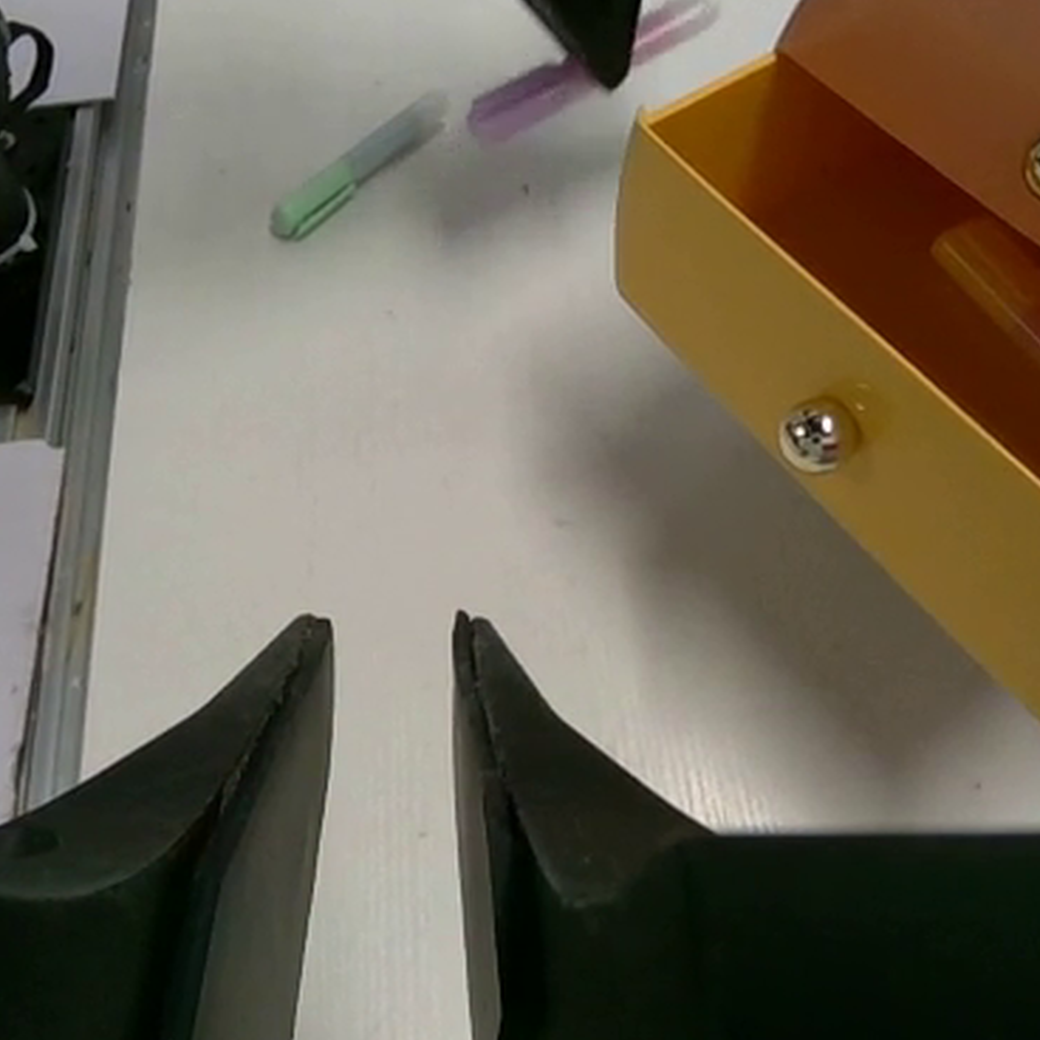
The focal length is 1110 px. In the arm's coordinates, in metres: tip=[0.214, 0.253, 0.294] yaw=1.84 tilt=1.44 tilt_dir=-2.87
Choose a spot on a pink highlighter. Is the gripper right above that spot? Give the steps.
Pink highlighter: pixel (524, 103)
Going straight down, the gripper lands at: (462, 989)
Error right in the image ≈ 0.035 m
Error up in the image ≈ 0.376 m
Image right, in the arm's axes = (cos(yaw), sin(yaw)) = (cos(1.84), sin(1.84)) = (-0.266, 0.964)
Image up, in the arm's axes = (-sin(yaw), cos(yaw)) = (-0.964, -0.266)
Move = error right × image right + error up × image up = 0.035 × (-0.266, 0.964) + 0.376 × (-0.964, -0.266) = (-0.372, -0.066) m
Goal = tip + move = (0.214, 0.253) + (-0.372, -0.066) = (-0.158, 0.187) m
Length of the move = √((-0.372)² + (-0.066)²) = 0.378 m
Lined up (within 0.02 m)? 0.378 ≥ 0.02, so no
